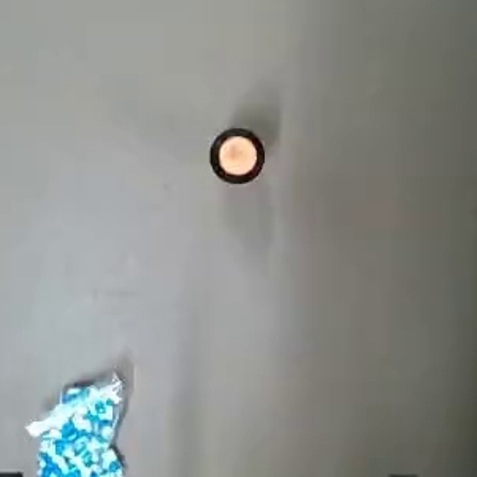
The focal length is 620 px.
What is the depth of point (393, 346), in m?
0.603
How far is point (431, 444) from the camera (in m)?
0.624
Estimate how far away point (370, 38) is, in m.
0.548
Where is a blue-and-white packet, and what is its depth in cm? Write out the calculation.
Pixel: (78, 438)
Edge pixels: (27, 425), (119, 425)
Span in the image = 119 − 27 = 92 px
Actual span ≈ 8.9 cm
Distance from the camera = focal length × actual span ÷ span in the image = 620 × 8.9 ÷ 92 = 60.0 cm
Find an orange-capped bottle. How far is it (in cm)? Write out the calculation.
Pixel: (236, 156)
Edge pixels: (209, 156), (265, 156)
Span in the image = 265 − 209 = 56 px
Actual span ≈ 4.4 cm
Distance from the camera = focal length × actual span ÷ span in the image = 620 × 4.4 ÷ 56 = 48.7 cm
